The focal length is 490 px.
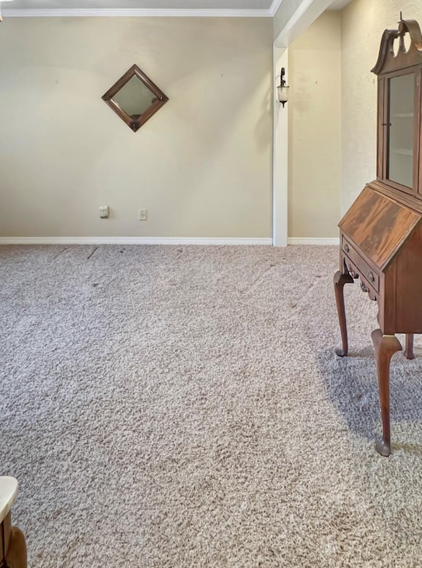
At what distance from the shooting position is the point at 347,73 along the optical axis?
15.5ft

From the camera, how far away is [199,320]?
320 cm

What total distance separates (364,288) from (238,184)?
3.34 meters

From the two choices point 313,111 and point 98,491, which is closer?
point 98,491

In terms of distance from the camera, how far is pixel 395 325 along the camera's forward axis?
182cm

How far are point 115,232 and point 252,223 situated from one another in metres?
1.50

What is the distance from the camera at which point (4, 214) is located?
5.35 meters

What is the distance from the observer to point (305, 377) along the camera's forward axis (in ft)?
8.10

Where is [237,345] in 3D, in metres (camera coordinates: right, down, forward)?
(0.15, 0.35, 2.83)

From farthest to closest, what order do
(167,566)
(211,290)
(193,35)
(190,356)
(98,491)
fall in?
(193,35), (211,290), (190,356), (98,491), (167,566)

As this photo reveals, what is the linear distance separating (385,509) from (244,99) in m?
4.32

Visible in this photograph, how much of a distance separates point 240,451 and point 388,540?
1.98 feet

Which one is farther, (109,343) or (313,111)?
(313,111)

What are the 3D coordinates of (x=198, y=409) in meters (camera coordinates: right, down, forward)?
(-0.06, 0.56, 2.20)

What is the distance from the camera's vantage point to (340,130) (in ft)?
16.6

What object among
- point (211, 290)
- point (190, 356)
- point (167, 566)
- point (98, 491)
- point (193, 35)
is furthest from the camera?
point (193, 35)

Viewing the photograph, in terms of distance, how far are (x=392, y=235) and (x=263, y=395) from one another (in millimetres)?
937

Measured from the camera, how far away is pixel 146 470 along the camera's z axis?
1.80 meters

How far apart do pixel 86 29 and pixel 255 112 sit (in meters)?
1.90

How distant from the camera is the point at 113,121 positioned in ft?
16.7

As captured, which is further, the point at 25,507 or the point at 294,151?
the point at 294,151

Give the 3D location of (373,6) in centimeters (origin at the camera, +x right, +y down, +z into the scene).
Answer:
(132, -225, 394)

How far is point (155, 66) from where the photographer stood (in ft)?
16.3
